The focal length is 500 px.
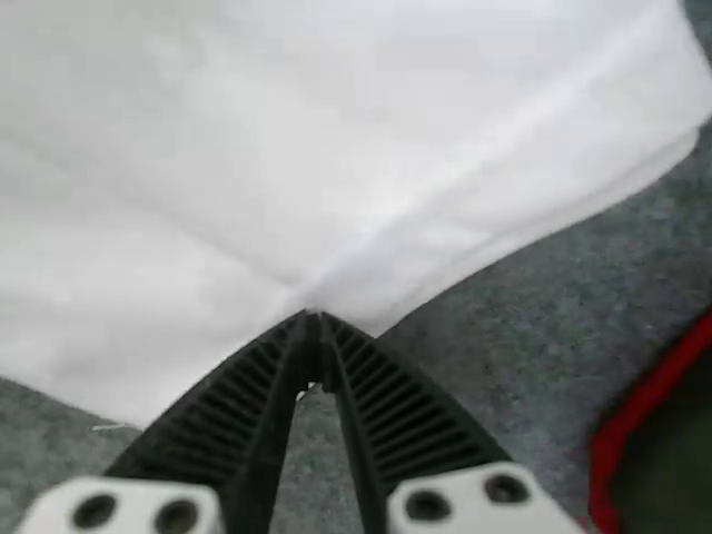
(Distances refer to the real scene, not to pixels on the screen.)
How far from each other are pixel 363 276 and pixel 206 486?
0.064 m

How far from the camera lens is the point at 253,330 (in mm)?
136

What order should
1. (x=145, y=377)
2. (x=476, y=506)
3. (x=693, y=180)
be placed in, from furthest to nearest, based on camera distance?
1. (x=145, y=377)
2. (x=693, y=180)
3. (x=476, y=506)

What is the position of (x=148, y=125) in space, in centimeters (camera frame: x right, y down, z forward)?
(-4.6, -3.1, 11.5)

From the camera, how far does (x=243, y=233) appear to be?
12.5 cm

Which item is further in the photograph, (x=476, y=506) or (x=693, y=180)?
(x=693, y=180)

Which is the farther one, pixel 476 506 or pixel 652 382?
pixel 652 382

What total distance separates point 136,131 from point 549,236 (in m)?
0.101

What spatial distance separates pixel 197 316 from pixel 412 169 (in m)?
0.068

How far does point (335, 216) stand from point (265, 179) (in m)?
0.019

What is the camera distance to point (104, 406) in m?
0.148

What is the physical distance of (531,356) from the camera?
0.139 meters

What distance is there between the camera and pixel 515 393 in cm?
14.4

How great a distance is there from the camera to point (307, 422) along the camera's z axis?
5.86 inches

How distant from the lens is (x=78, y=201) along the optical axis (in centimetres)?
12.2

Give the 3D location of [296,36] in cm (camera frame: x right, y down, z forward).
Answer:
(-1.1, -4.8, 10.8)

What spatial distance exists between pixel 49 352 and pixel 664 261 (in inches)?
6.47

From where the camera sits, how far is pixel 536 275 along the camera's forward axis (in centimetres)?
12.9

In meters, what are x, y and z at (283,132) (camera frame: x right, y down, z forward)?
(-0.015, -0.029, 0.115)

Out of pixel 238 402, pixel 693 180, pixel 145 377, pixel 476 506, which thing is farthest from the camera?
pixel 145 377

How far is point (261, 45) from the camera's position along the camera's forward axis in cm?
10.8

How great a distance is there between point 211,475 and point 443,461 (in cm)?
3.8

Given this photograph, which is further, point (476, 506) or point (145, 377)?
point (145, 377)
